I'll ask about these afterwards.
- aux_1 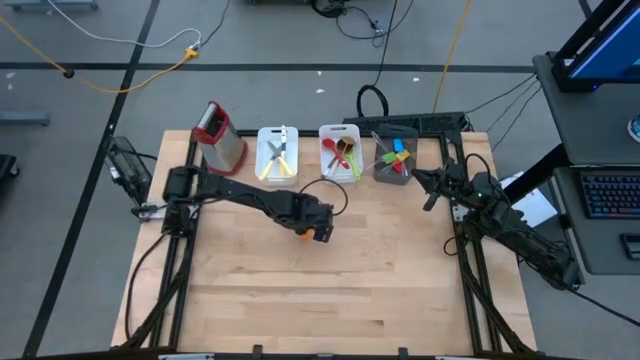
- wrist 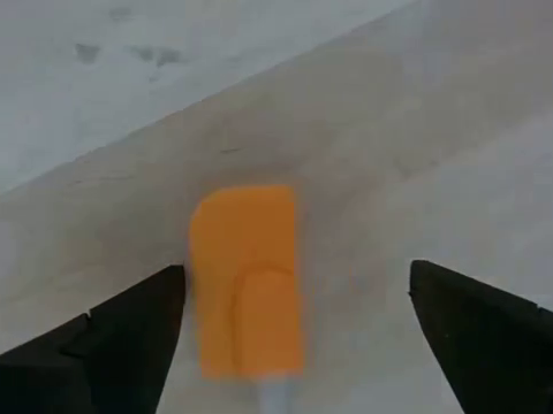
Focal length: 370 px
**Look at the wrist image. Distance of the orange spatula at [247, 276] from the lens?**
~10.9 cm

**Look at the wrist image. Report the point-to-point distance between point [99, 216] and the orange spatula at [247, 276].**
~4.6 cm

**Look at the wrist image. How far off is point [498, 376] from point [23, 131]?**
~12.7 cm

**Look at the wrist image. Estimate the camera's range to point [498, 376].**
~7.4 cm

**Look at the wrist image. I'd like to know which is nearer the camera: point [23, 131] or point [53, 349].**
point [53, 349]

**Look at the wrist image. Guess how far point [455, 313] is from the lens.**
~8.6 cm

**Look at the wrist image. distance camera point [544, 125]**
~12.7 cm

